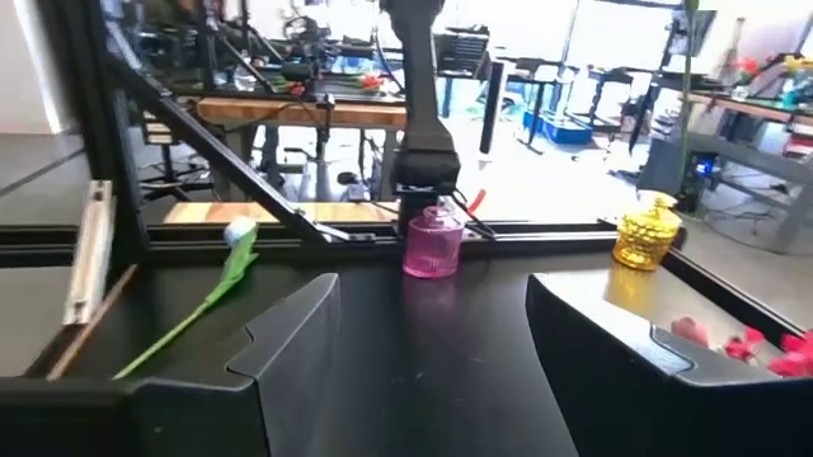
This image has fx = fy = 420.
Operator: distance the yellow vase near (x=651, y=231) and the black frame rail near (x=318, y=231)
I need it in cm.
Robot: About 43.7 centimetres
Operator: What is the longest measurement of the yellow vase near (x=651, y=231) (cm)?
Robot: About 11.2 centimetres
Operator: How far from the camera would you say the yellow vase near (x=651, y=231) is (cm)?
Robot: About 54.7 centimetres
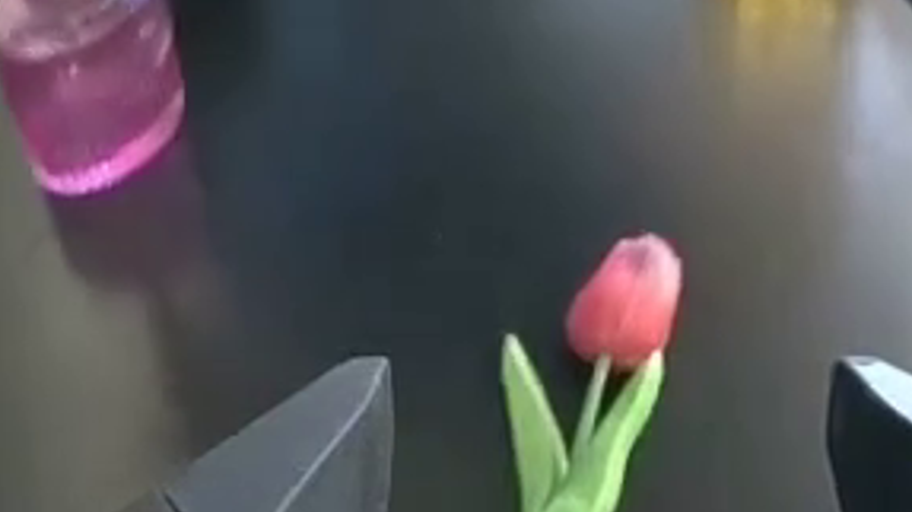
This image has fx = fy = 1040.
Operator: How far from the camera would you say the pink tulip bud near (x=627, y=297) is (cm)?
Robot: About 33.9 centimetres
